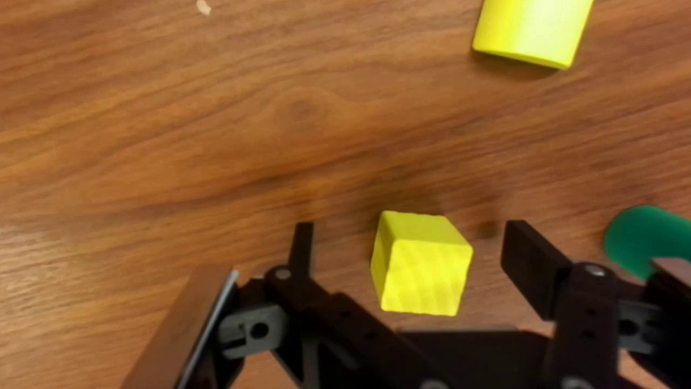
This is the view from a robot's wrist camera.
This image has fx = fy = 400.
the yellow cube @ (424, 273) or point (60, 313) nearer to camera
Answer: The yellow cube @ (424, 273).
